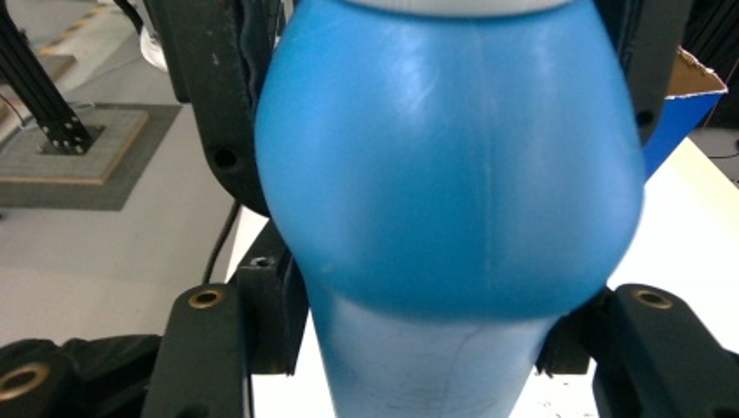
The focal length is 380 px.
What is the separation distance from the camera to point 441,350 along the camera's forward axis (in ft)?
0.206

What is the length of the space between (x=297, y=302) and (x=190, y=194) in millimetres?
1362

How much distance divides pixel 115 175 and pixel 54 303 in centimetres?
49.8

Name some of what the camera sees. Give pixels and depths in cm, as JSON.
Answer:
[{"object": "bulge", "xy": [426, 347], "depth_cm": 6.3}]

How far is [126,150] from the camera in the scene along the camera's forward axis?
1.419 meters

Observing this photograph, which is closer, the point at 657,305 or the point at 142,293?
the point at 657,305

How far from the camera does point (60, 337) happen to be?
97.6 centimetres

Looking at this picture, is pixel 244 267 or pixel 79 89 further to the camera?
pixel 79 89

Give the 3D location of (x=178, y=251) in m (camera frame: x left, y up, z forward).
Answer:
(0.581, -0.132, 1.154)

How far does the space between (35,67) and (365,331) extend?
160.2 centimetres

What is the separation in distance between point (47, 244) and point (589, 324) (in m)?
1.493

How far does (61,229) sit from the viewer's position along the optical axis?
46.94 inches

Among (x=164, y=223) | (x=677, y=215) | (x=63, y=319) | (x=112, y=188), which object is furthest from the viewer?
(x=112, y=188)

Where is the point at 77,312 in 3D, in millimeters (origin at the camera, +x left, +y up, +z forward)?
(789, -282, 1018)

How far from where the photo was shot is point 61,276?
108.7cm

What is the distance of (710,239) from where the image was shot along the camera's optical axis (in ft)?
1.286

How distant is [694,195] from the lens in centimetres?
44.5

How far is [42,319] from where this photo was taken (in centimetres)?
100.3
